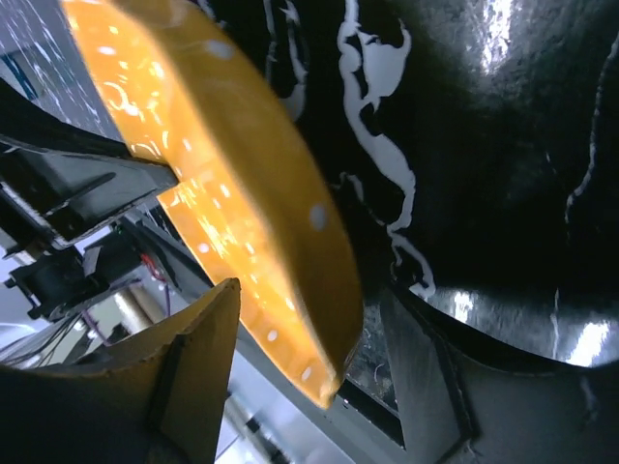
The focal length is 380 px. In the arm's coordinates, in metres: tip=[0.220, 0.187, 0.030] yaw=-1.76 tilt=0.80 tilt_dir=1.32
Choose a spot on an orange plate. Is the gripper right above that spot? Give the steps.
Orange plate: pixel (237, 149)
Where the gripper would land: (351, 251)
Gap right in the image: about -0.001 m
Gap up in the image: about 0.072 m
Image right, in the arm's axes = (cos(yaw), sin(yaw)) = (cos(-1.76), sin(-1.76)) = (-0.188, -0.982)
Image up, in the arm's axes = (-sin(yaw), cos(yaw)) = (0.982, -0.188)
Move = gap right * image right + gap up * image up = -0.001 * (-0.188, -0.982) + 0.072 * (0.982, -0.188) = (0.071, -0.013) m
Goal = tip + move = (0.220, 0.187) + (0.071, -0.013) = (0.291, 0.174) m
Length of the move = sqrt(0.071^2 + (-0.013)^2) = 0.072 m
Lined up (within 0.02 m)? 0.072 >= 0.02, so no
